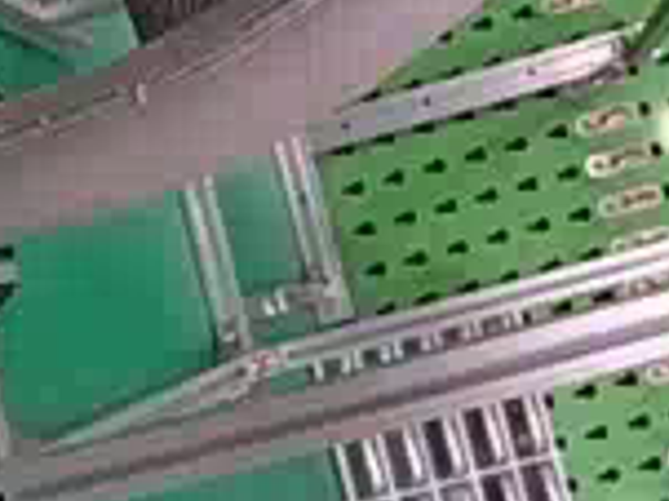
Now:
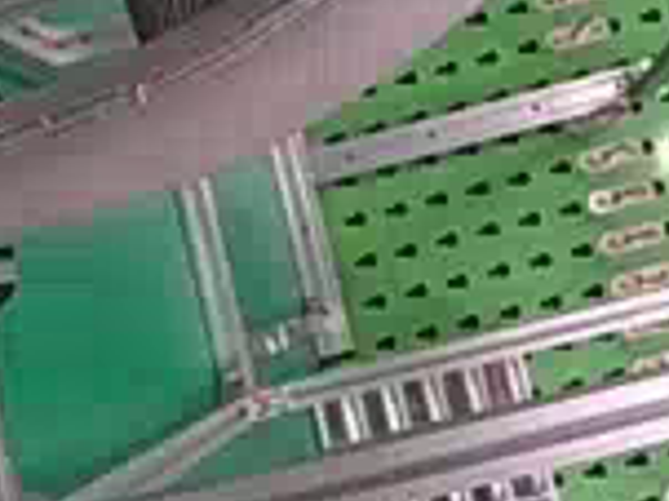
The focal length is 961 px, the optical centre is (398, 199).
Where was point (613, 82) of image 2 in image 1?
[608, 45]
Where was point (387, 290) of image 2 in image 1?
[386, 257]
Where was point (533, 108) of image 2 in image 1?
[529, 73]
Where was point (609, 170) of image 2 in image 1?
[605, 133]
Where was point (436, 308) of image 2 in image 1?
[435, 274]
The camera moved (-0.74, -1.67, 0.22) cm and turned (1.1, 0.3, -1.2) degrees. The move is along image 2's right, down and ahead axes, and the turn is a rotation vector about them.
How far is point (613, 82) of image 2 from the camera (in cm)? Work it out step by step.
In image 1: (608, 45)
Lens distortion: small
With the camera's turn undone = (608, 45) rotated by (-1.1, -0.3, 1.2) degrees = (605, 68)
Disparity in y = 68 − 82 = -14 px
Pixels from centre = 68 − 199 = -131 px
Depth = (focal length × move down − pixels from centre × move ahead) / disparity = (961 × (-1.67) − (-131) × 0.22) / (-14) = (-1604.87 − (-28.82)) / (-14) = -1576.05 / (-14) = 112.6 cm
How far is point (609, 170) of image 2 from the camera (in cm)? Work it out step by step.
In image 1: (605, 133)
Lens distortion: small
With the camera's turn undone = (605, 133) rotated by (-1.1, -0.3, 1.2) degrees = (601, 156)
Disparity in y = 156 − 170 = -14 px
Pixels from centre = 156 − 199 = -43 px
Depth = (focal length × move down − pixels from centre × move ahead) / disparity = (961 × (-1.67) − (-43) × 0.22) / (-14) = (-1604.87 − (-9.46)) / (-14) = -1595.41 / (-14) = 114.0 cm
